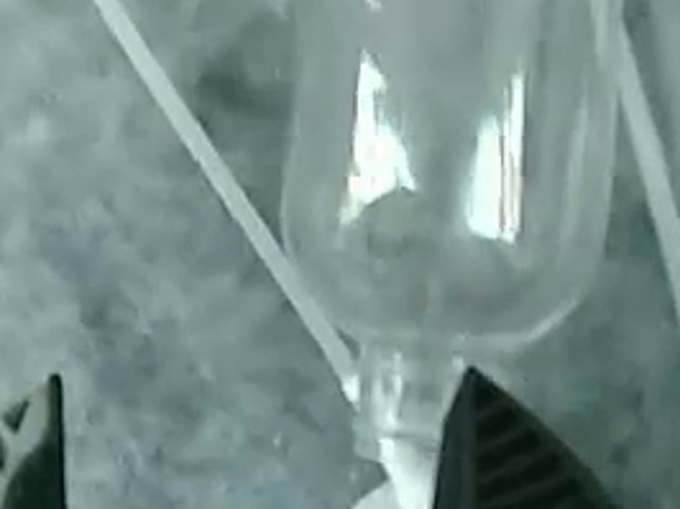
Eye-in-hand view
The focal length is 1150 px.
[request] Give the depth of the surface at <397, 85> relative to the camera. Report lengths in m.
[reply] Estimated at 0.164m.
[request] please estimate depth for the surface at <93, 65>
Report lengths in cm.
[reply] Depth: 17.1cm.
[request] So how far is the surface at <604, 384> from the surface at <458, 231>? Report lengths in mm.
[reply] Estimated: 30mm.
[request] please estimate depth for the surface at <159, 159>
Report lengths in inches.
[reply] It's 6.7in away.
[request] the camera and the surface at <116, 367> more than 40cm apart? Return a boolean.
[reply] false
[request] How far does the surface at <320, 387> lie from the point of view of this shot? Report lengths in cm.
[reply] Around 16.9cm.
